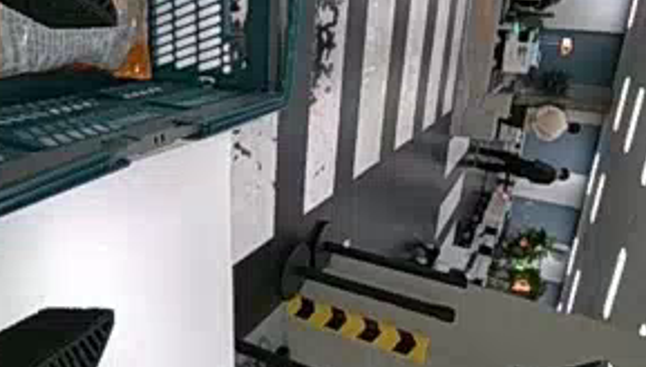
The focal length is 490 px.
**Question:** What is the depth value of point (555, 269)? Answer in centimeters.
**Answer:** 1353.1 centimeters

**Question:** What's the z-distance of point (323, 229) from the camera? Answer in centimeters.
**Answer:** 298.7 centimeters

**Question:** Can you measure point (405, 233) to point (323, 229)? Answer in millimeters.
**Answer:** 2464 millimeters

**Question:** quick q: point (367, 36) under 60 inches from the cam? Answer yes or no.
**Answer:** No

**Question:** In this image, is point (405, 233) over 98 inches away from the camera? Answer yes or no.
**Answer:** Yes

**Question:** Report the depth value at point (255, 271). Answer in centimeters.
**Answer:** 235.6 centimeters

